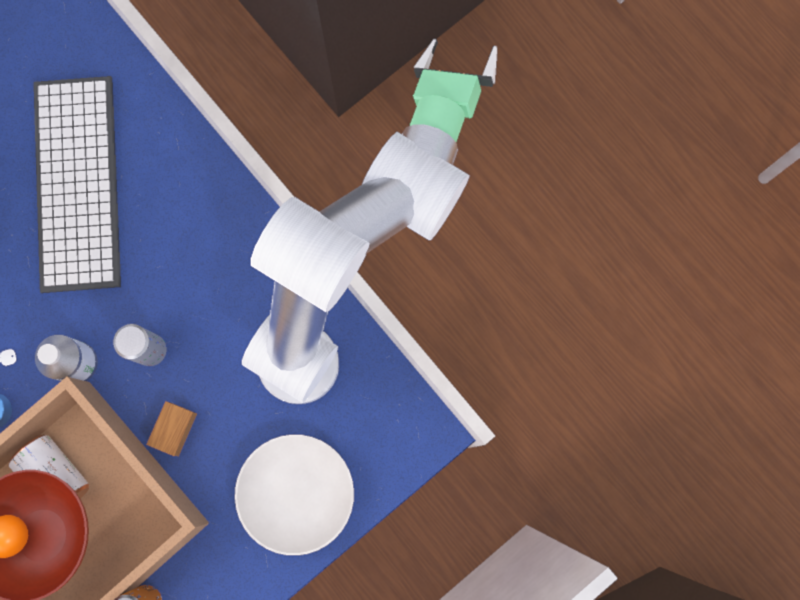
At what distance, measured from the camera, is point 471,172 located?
9.113ft

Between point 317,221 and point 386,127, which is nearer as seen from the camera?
point 317,221

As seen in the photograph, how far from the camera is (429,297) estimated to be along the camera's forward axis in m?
2.731

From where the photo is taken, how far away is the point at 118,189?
1817mm

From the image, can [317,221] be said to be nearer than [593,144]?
Yes

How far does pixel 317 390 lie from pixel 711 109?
1.549 meters

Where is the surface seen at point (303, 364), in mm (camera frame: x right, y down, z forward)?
(-138, 92, 1566)

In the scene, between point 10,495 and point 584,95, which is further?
point 584,95

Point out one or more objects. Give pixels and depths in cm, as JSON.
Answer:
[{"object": "bottle", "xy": [65, 358], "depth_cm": 165.3}, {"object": "bowl", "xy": [47, 534], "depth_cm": 165.9}]

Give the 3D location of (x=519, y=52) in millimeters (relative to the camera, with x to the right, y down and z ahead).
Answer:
(308, -639, 2824)

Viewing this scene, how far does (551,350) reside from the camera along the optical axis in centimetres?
271.1

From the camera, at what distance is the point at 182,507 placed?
165.0 cm

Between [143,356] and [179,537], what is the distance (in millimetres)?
276

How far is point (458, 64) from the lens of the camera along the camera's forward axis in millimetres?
2819

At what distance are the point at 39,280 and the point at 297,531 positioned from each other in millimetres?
585

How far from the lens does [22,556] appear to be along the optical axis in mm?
1657

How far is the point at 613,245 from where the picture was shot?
2.749 m

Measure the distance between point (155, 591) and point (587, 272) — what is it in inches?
56.68
